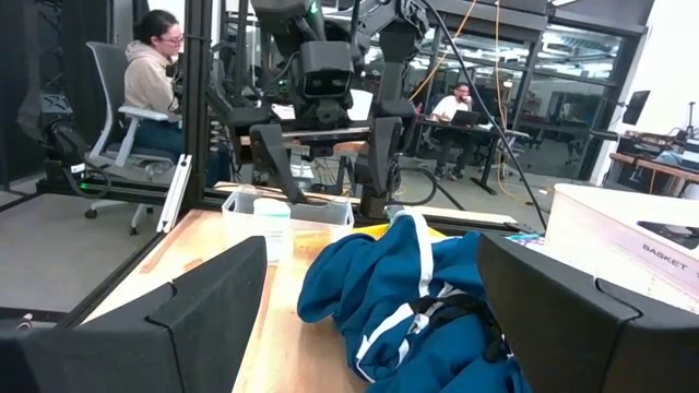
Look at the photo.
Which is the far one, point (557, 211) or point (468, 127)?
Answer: Point (468, 127) sits farther back.
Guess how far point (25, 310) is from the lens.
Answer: Maybe 5.0 feet.
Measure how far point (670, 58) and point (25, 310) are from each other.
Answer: Best guess: 17.9 feet.
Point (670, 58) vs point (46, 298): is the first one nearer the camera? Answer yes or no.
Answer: no
